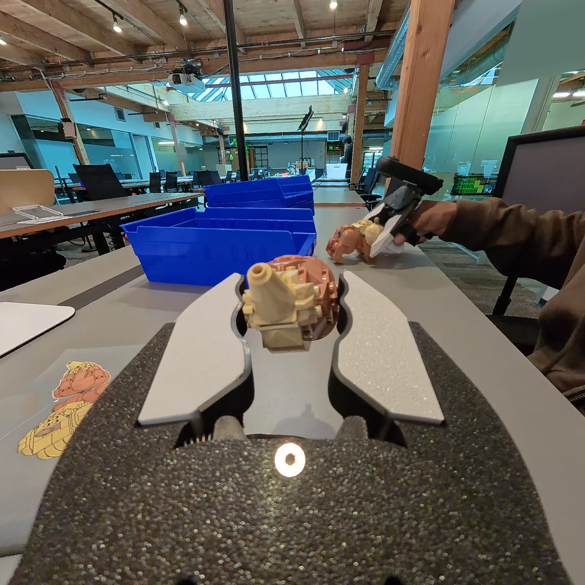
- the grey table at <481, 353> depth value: 10.4 inches
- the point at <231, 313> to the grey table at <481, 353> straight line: 11.3 inches
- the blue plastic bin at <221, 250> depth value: 14.9 inches
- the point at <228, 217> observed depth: 22.3 inches
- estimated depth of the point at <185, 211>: 21.4 inches
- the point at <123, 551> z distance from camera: 1.5 inches
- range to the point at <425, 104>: 54.7 inches
